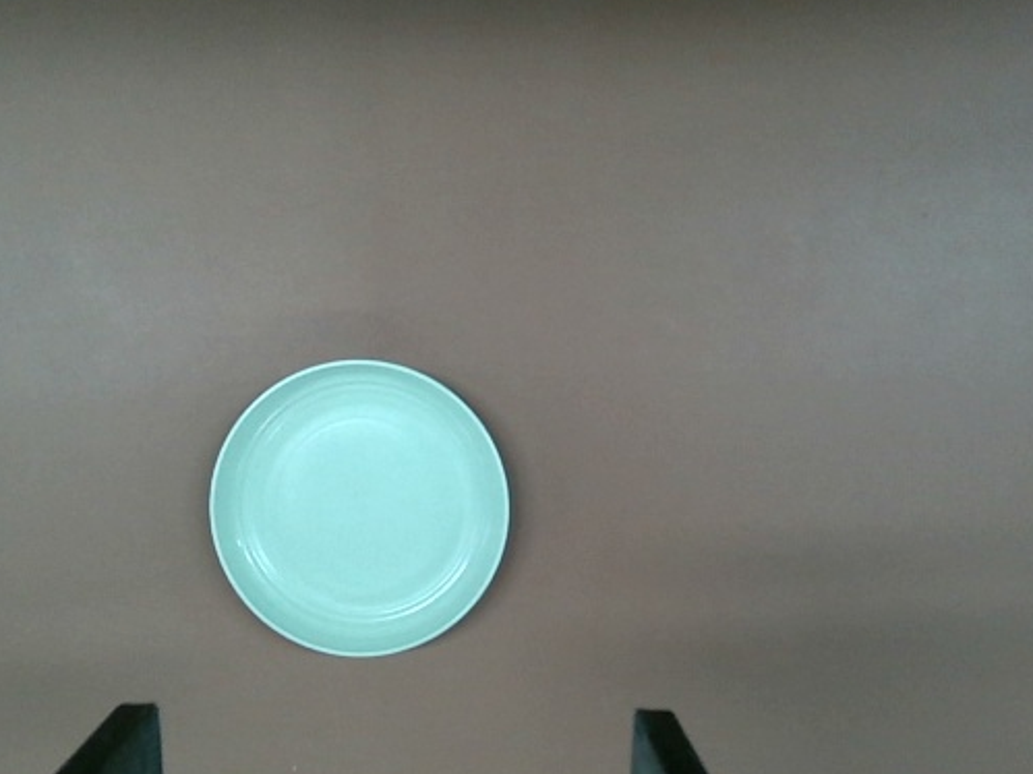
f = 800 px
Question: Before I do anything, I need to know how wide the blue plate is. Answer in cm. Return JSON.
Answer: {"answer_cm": 20.0}

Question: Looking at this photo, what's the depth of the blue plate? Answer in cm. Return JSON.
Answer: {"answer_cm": 55.2}

